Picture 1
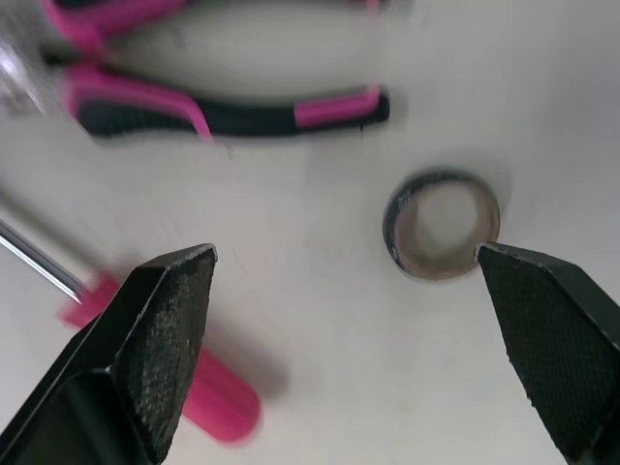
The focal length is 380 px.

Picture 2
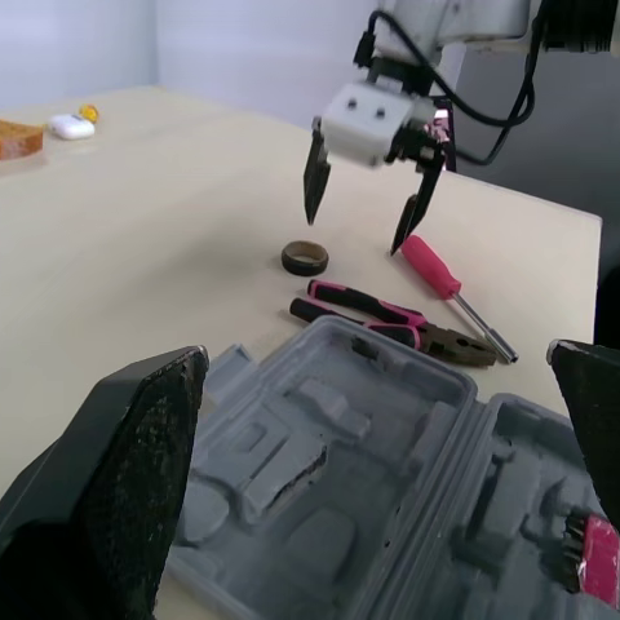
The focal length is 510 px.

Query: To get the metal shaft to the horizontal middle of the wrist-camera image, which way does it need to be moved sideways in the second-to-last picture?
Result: right
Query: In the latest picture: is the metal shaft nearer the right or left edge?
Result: right
